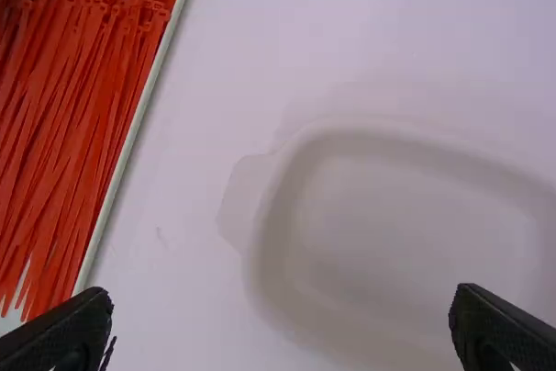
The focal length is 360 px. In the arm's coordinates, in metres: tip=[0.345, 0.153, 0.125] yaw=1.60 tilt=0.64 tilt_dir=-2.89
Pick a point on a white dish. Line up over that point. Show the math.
White dish: at (358, 224)
Where the gripper would land: (322, 262)
Error right in the image ≈ 0.026 m
Error up in the image ≈ 0.025 m
Image right, in the arm's axes = (cos(yaw), sin(yaw)) = (cos(1.60), sin(1.60)) = (-0.029, 1.000)
Image up, in the arm's axes = (-sin(yaw), cos(yaw)) = (-1.000, -0.029)
Move = error right × image right + error up × image up = 0.026 × (-0.029, 1.000) + 0.025 × (-1.000, -0.029) = (-0.026, 0.025) m
Target = tip + move = (0.345, 0.153) + (-0.026, 0.025) = (0.319, 0.178) m
Distance to move = √((-0.026)² + 0.025²) = 0.036 m
Lined up before the move (within 0.02 m)? 0.036 ≥ 0.02, so no
